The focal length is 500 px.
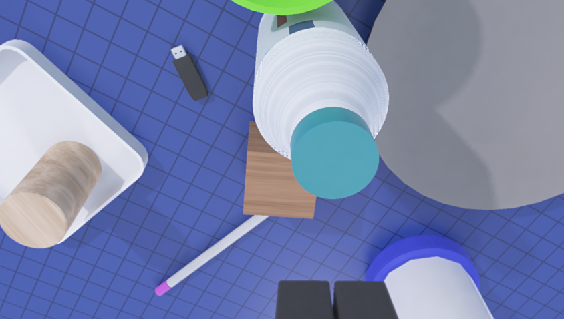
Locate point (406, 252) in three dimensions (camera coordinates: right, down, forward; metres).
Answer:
(0.097, 0.072, 0.388)

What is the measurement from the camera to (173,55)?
1.064 feet

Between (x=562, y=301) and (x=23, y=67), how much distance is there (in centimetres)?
46.8

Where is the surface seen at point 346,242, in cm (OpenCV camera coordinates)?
(5.2, 6.7, 40.2)

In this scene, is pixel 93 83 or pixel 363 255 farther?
pixel 363 255

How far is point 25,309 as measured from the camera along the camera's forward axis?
0.427 metres

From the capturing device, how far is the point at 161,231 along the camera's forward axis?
15.48 inches

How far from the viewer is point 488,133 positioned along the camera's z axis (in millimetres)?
356

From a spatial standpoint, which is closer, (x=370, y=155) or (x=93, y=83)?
(x=370, y=155)

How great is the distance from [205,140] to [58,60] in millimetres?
109

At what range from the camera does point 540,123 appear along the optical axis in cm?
35.3

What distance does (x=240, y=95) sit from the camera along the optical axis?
0.342 metres

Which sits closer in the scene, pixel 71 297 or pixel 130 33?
pixel 130 33

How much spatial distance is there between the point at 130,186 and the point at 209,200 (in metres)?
0.059

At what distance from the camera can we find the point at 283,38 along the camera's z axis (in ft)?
0.725

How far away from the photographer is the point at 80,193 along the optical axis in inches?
12.64

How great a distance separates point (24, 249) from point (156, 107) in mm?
168
